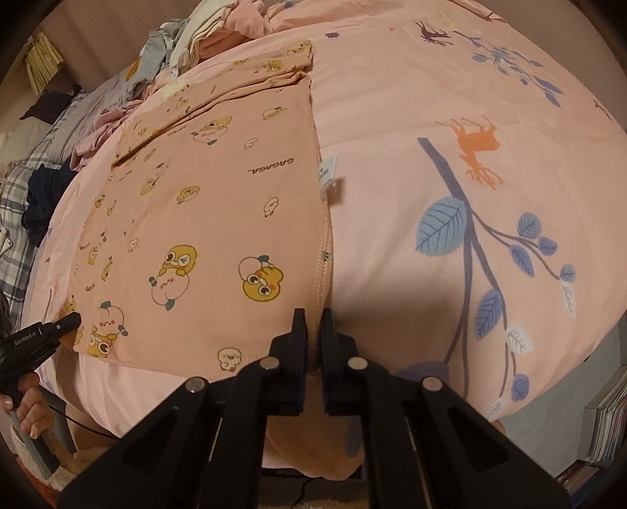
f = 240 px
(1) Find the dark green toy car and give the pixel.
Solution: No dark green toy car in view.
